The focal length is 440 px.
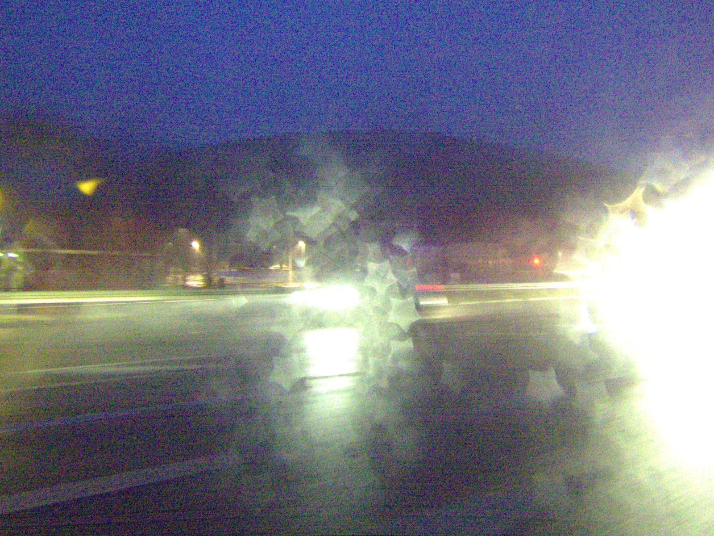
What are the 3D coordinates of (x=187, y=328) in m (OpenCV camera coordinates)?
(-3.96, 1.35, 10.38)

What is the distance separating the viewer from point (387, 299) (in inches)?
497

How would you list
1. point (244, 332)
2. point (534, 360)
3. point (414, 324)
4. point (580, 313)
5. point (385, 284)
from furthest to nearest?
1. point (580, 313)
2. point (385, 284)
3. point (414, 324)
4. point (244, 332)
5. point (534, 360)

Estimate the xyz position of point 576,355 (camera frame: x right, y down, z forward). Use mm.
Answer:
(3910, 1498, 7679)

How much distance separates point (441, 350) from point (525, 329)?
3866mm

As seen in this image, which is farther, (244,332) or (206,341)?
(244,332)

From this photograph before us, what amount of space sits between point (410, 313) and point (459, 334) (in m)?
3.53

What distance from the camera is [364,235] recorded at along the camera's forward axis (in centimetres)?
4721

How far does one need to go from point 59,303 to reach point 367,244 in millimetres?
36381

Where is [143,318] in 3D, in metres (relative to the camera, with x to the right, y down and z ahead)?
(-5.79, 1.33, 12.13)

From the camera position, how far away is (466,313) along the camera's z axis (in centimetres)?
1391

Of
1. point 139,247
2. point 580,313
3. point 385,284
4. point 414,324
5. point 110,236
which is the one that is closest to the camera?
point 414,324

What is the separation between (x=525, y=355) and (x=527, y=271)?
2467 centimetres

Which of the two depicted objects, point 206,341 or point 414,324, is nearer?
point 206,341

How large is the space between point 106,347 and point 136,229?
4489cm

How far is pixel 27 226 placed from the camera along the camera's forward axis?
4017 cm

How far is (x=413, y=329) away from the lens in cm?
1041

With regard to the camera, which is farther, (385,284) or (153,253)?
(153,253)

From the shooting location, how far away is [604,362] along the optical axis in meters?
7.17

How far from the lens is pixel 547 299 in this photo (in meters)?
19.9

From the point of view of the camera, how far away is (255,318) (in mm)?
12118

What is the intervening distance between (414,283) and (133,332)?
7.56m

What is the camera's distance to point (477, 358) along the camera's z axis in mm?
7414
